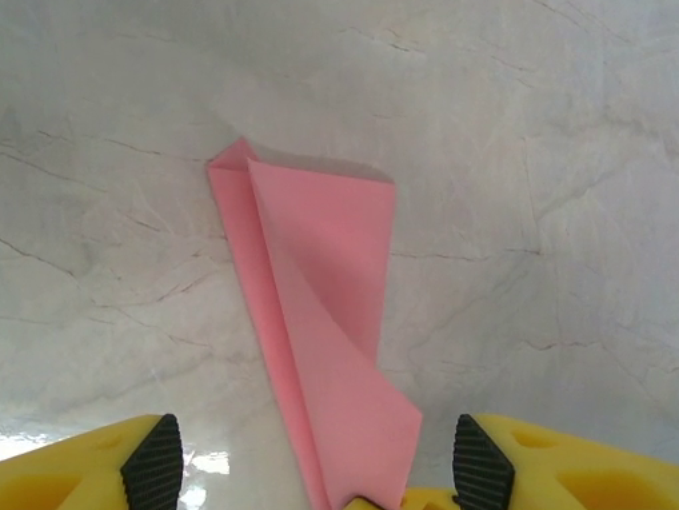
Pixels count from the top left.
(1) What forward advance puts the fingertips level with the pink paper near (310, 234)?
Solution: About 10.9 cm along the axis.
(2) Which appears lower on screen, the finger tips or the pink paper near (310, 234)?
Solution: In the image, the finger tips appear lower than the pink paper near (310, 234).
